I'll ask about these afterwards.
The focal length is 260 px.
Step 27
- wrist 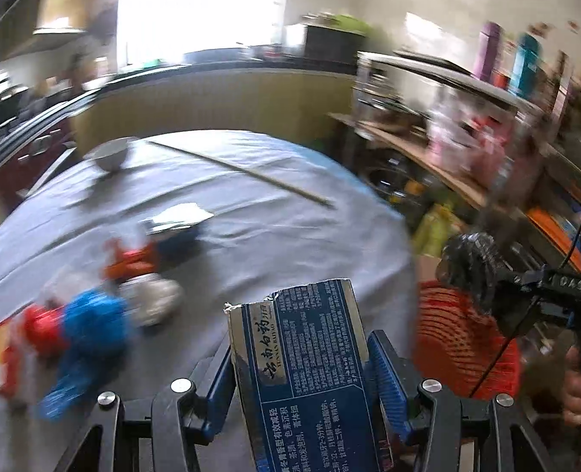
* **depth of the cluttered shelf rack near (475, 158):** 0.571 m
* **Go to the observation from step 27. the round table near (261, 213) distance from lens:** 0.375 m
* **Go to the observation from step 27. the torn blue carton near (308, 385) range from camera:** 0.089 m
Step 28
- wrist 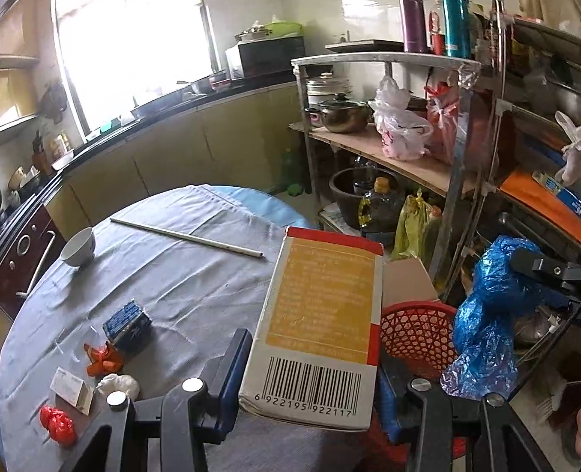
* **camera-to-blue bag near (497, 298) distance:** 0.131 m
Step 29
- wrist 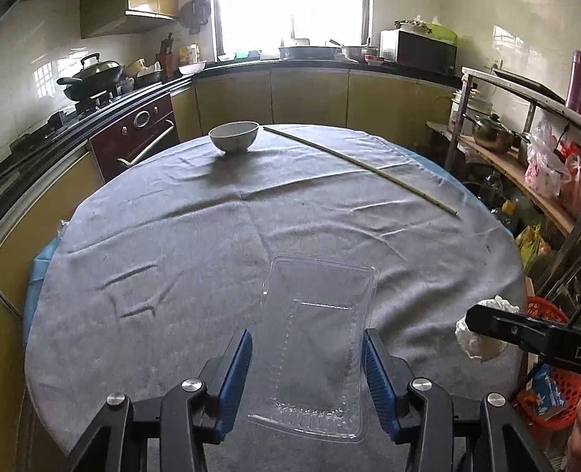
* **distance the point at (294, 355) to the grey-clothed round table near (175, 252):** 0.248 m
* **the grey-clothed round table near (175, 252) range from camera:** 0.338 m
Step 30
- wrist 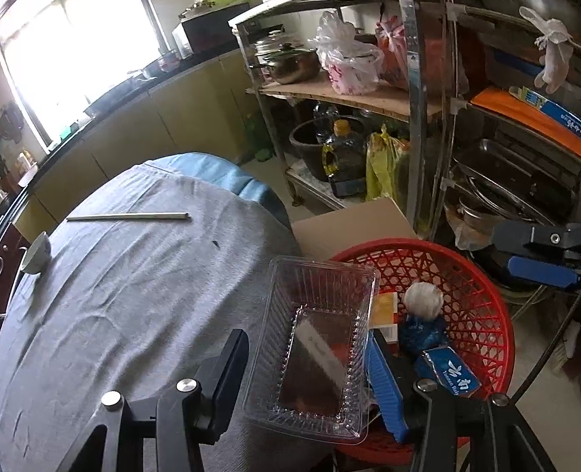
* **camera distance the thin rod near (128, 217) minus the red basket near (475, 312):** 0.159 m
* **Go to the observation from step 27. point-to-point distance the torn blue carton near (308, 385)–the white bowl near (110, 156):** 0.566 m
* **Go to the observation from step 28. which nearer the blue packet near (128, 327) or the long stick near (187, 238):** The blue packet
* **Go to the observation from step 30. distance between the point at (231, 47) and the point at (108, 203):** 1.253 m
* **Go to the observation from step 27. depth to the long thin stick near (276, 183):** 0.445 m
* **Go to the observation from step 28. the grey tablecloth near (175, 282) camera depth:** 0.398 m
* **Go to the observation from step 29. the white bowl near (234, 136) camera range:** 0.528 m
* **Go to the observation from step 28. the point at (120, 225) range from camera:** 0.613 m
